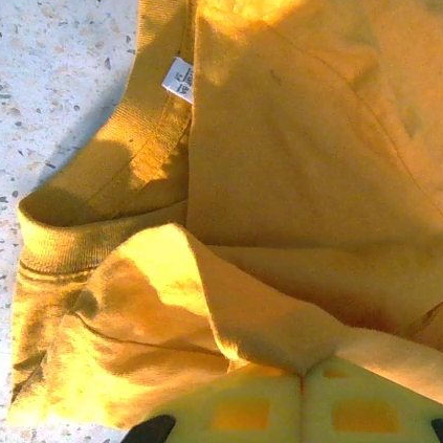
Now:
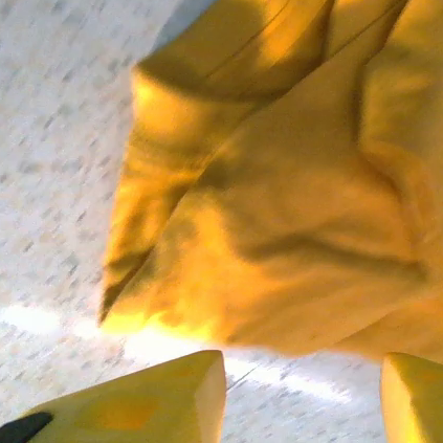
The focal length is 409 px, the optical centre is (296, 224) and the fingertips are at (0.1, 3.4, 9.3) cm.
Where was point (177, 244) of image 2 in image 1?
[60, 356]
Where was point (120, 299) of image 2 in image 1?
[18, 398]
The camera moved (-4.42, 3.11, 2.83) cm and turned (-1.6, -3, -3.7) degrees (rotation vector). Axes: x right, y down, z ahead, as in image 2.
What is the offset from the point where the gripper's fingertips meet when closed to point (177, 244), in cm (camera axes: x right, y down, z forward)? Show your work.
In image 1: (60, 356)
Lens distortion: small
With the camera's turn undone = (60, 356) rotated by (1.6, 3, 3.7) degrees = (82, 326)
Parallax in x = 82 - 177 = -95 px
Pixels from centre = 82 - 296 = -214 px
Depth = (focal length * move right - pixels from centre * move ahead) / parallax = (409 * (-4.42) - (-214) * 2.83) / (-95) = (-1807.78 - (-605.62)) / (-95) = -1202.16 / (-95) = 12.7 cm
Right of the camera = (x - centre x) * depth / focal length = (177 - 296) * 12.7 / 409 = -3.7 cm
Down from the camera = (y - centre y) * depth / focal length = (244 - 224) * 12.7 / 409 = 0.6 cm
From the fingertips = (right, down, depth) - fingertips = (-3.7, 0.6, 12.7) - (0.1, 3.4, 9.3) = (-3.8, -2.8, 3.4) cm
Would closing now pinch that exact spot? no
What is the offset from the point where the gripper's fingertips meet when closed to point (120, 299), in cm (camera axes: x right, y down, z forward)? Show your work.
In image 1: (18, 398)
Lens distortion: small
With the camera's turn undone = (18, 398) rotated by (1.6, 3, 3.7) degrees = (41, 362)
Parallax in x = 41 - 120 = -79 px
Pixels from centre = 41 - 296 = -255 px
Depth = (focal length * move right - pixels from centre * move ahead) / parallax = (409 * (-4.42) - (-255) * 2.83) / (-79) = (-1807.78 - (-721.65)) / (-79) = -1086.13 / (-79) = 13.7 cm
Right of the camera = (x - centre x) * depth / focal length = (120 - 296) * 13.7 / 409 = -5.9 cm
Down from the camera = (y - centre y) * depth / focal length = (299 - 224) * 13.7 / 409 = 2.5 cm
From the fingertips = (right, down, depth) - fingertips = (-5.9, 2.5, 13.7) - (0.1, 3.4, 9.3) = (-6.0, -0.9, 4.4) cm
Would closing now pinch that exact spot? no
